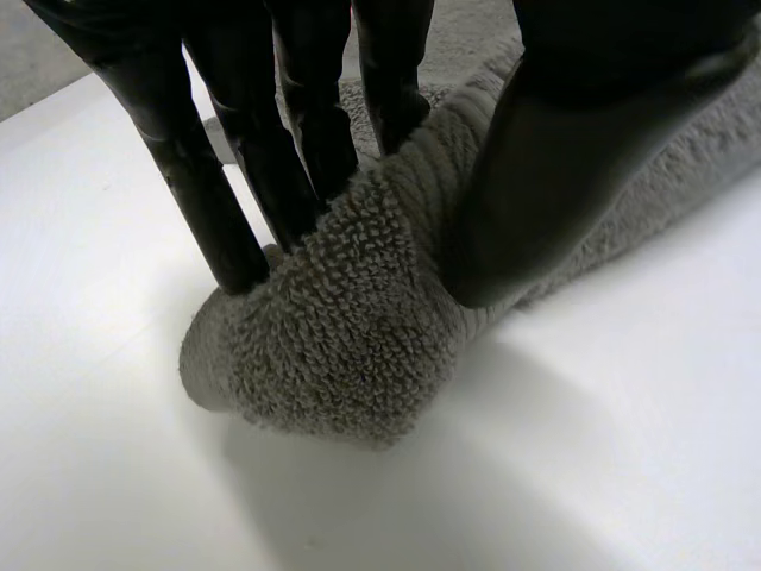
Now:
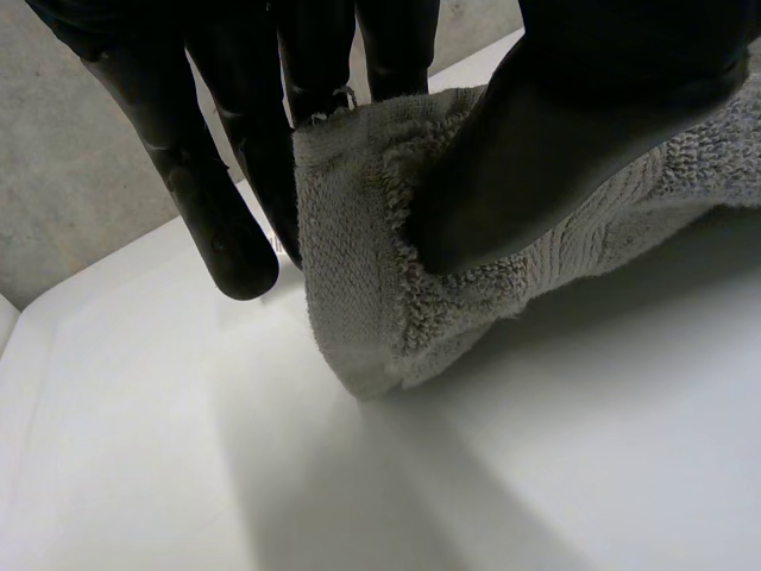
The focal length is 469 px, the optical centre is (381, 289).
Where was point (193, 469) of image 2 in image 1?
out of view
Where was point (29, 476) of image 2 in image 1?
out of view
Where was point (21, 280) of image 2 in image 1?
out of view
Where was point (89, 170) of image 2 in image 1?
out of view
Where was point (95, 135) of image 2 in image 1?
out of view
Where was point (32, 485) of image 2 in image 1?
out of view
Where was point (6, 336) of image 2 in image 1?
out of view
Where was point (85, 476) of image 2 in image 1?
out of view
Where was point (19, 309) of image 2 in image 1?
out of view
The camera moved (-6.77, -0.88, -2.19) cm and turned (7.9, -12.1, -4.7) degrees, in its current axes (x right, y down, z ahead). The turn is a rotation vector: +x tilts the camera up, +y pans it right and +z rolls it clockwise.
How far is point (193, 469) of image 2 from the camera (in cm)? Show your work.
Same point in image 1: out of view, so can't triangulate
Estimated depth ≈ 25.0 cm
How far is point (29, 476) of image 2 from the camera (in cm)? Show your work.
Same point in image 1: out of view, so can't triangulate
Estimated depth ≈ 30.1 cm
